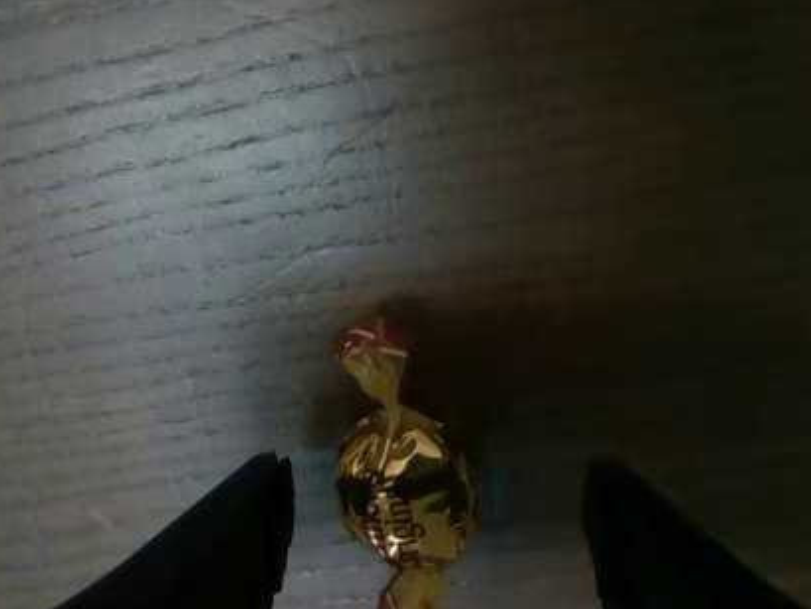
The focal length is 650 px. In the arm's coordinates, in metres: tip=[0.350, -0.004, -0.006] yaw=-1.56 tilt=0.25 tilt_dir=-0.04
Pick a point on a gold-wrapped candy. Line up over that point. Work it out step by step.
Gold-wrapped candy: pixel (403, 485)
Where the gripper would land: (448, 459)
Gap right in the image ≈ -0.007 m
Gap up in the image ≈ -0.001 m
Image right, in the arm's axes = (cos(yaw), sin(yaw)) = (cos(-1.56), sin(-1.56)) = (0.011, -1.000)
Image up, in the arm's axes = (-sin(yaw), cos(yaw)) = (1.000, 0.011)
Move = gap right × image right + gap up × image up = -0.007 × (0.011, -1.000) + (-0.001) × (1.000, 0.011) = (-0.001, 0.007) m
Target = tip + move = (0.350, -0.004) + (-0.001, 0.007) = (0.349, 0.003) m
Length of the move = √((-0.001)² + 0.007²) = 0.007 m
Lined up before the move (within 0.02 m)? 0.007 < 0.02, so yes
